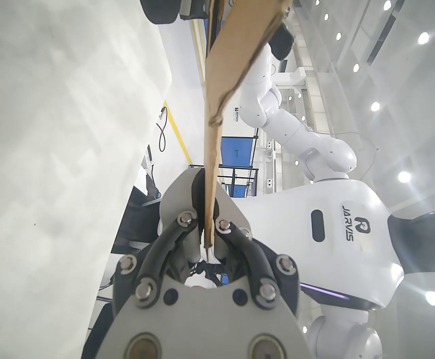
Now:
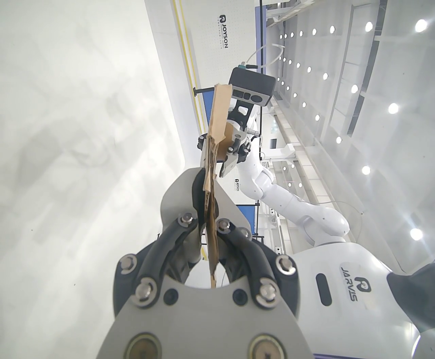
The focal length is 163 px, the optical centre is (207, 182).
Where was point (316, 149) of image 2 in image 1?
[329, 76]
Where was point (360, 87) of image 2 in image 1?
[393, 4]
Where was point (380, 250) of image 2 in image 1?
hidden
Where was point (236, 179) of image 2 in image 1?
[236, 108]
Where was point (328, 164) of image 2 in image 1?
[338, 96]
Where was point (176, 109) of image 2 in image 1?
hidden
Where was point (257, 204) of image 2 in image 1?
[256, 137]
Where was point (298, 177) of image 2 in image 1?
[303, 109]
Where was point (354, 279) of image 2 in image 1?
[354, 219]
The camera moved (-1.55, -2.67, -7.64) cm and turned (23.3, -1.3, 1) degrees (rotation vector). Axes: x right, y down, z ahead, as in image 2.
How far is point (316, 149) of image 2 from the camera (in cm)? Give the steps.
In image 1: (329, 76)
Lens distortion: too large to triangulate
Depth ≈ 548.4 cm
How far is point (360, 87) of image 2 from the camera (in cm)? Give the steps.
In image 1: (393, 4)
Lens distortion: too large to triangulate
Depth ≈ 378.9 cm
